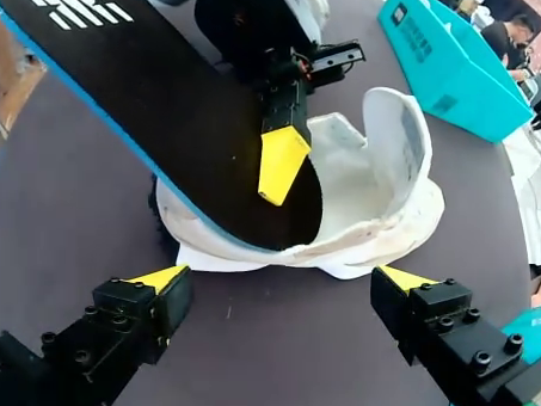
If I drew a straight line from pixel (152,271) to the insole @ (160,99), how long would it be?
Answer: 16.9 centimetres
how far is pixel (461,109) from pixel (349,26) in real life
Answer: 29.5 centimetres
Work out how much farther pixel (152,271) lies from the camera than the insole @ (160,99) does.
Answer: 12.0 centimetres
